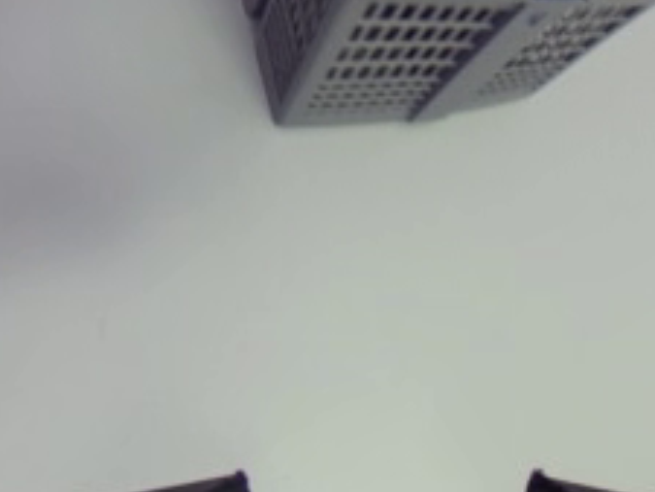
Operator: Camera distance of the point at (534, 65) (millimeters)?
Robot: approximately 276 millimeters
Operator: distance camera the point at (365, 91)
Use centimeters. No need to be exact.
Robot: approximately 27 centimeters
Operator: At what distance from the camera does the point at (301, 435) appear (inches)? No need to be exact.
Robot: approximately 11 inches
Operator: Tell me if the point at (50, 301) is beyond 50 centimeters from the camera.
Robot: no
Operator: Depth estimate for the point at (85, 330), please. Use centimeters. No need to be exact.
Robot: approximately 26 centimeters
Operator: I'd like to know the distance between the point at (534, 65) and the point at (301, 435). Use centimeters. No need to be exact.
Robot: approximately 19 centimeters
